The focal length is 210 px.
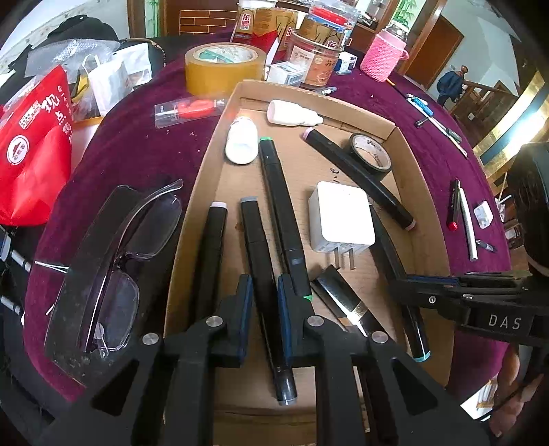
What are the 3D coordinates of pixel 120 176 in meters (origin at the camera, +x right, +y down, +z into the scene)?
(-0.130, -0.045, 0.157)

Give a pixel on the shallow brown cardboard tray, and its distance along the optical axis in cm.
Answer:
(424,192), 17.0 cm

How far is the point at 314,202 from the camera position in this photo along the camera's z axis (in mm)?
157

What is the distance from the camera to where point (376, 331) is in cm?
6.6

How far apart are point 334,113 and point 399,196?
0.405ft

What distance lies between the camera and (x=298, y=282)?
0.421 ft

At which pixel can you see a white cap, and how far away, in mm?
(218, 204), 147 mm

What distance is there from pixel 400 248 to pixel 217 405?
0.664 ft

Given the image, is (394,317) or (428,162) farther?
(428,162)

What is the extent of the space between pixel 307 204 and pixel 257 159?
61 millimetres

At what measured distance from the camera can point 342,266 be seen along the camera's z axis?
15.2cm

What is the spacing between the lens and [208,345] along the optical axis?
0.06 metres

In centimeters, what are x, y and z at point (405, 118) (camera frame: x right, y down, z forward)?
(29.5, -22.2, 32.7)

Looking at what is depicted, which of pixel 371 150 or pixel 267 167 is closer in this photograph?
pixel 267 167

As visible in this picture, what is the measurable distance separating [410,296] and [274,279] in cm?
10.0

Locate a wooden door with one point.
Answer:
[436, 48]

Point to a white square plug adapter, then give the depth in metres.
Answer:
(340, 216), 0.144 metres

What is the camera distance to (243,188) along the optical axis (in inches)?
6.76

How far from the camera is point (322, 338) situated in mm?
66

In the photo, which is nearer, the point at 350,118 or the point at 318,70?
the point at 350,118

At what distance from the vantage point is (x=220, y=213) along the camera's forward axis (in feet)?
0.47
